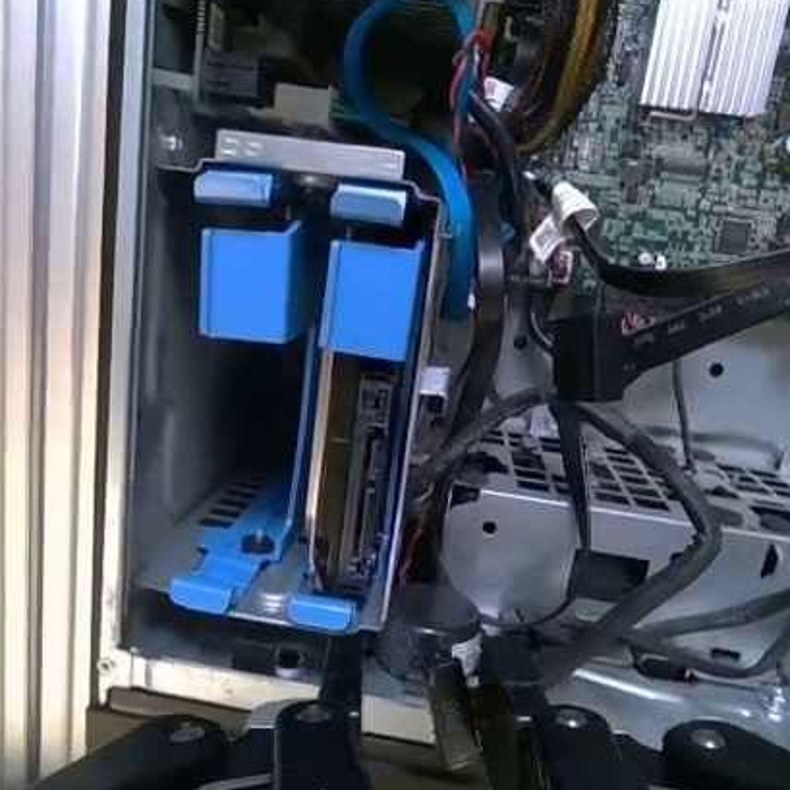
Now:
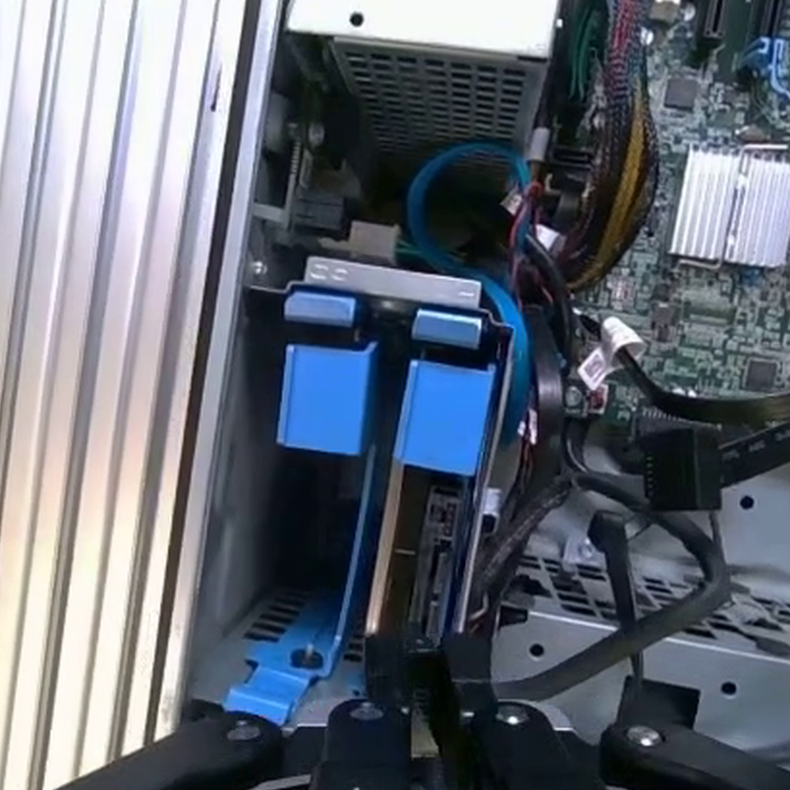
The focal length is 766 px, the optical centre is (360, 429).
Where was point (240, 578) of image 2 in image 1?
[190, 466]
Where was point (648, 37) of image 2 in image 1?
out of view
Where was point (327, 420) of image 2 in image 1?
[251, 307]
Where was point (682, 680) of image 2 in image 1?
[631, 552]
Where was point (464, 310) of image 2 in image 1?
[388, 183]
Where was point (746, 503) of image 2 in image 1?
[715, 370]
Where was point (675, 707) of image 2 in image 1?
[623, 576]
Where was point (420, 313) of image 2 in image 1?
[340, 189]
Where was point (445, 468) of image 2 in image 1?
[373, 354]
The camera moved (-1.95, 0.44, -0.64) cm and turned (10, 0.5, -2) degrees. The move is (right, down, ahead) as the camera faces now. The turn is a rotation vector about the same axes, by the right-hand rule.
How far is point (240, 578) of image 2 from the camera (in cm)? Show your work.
Same point in image 1: (190, 466)
Lens distortion: small
Corrected for the turn = (190, 466) rotated by (-10, -0.5, 2) degrees = (175, 596)
Disparity in x = 175 - 240 = -65 px
Pixels from centre = 175 - 360 = -185 px
Depth = (focal length * move right - pixels from centre * move ahead) / disparity = (766 * (-1.95) - (-185) * (-0.64)) / (-65) = (-1493.7 - 118.4) / (-65) = -1612.1 / (-65) = 24.8 cm
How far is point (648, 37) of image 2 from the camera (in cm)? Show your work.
Same point in image 1: out of view, so can't triangulate
Depth by eye ~ 30.0 cm
